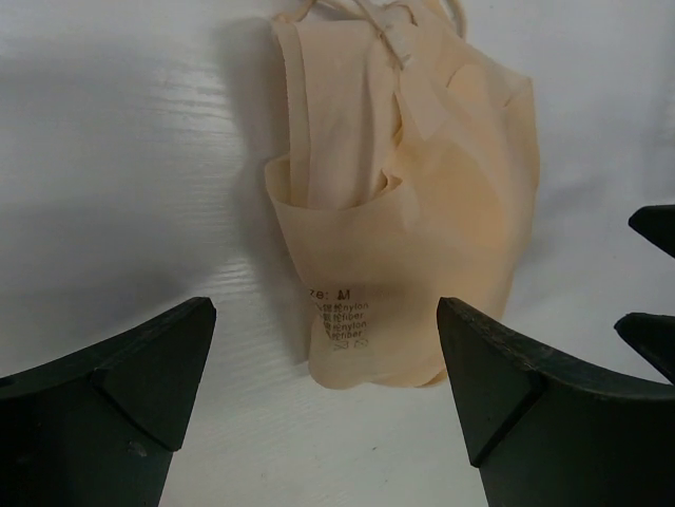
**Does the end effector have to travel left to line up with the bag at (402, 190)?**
No

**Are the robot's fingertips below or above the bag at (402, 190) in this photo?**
Below

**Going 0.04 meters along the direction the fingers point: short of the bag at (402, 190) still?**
No

